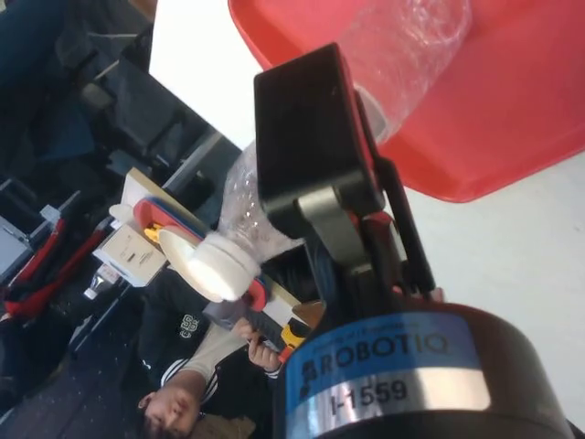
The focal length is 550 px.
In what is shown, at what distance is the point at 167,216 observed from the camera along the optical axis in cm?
124.1

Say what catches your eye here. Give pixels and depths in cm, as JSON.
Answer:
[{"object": "tray", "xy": [530, 91], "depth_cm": 35.8}, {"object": "bottle", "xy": [245, 206], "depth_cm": 26.2}, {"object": "person", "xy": [184, 402], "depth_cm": 173.0}]

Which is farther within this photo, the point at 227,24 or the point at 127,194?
the point at 127,194

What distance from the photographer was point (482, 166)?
0.439 m

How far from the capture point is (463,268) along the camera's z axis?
0.583m

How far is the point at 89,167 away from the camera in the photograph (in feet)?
8.702

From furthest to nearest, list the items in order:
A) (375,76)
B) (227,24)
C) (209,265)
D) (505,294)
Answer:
(505,294) → (227,24) → (375,76) → (209,265)

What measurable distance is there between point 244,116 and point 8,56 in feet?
4.541

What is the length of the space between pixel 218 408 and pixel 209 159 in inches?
51.53

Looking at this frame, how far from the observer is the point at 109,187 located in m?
2.795

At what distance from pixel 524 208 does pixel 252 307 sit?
1.015 meters

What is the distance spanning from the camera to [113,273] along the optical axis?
62.65 inches

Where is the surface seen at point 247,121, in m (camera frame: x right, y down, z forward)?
(-0.051, -0.118, 0.608)

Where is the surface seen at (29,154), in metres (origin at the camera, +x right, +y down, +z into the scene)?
(-0.886, -0.252, 1.879)

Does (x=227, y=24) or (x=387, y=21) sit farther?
(x=227, y=24)

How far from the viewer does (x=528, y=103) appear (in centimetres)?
36.6

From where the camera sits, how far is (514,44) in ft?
1.107

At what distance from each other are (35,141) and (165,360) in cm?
88.8
